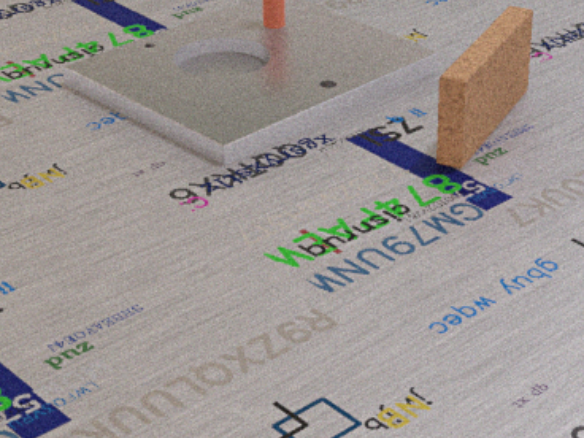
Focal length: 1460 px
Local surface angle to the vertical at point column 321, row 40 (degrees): 90
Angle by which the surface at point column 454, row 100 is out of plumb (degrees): 0
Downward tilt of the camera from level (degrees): 31
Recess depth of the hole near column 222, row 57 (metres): 0.007
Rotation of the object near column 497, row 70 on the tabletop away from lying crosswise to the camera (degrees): 63
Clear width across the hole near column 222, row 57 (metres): 0.045
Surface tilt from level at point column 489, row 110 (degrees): 90
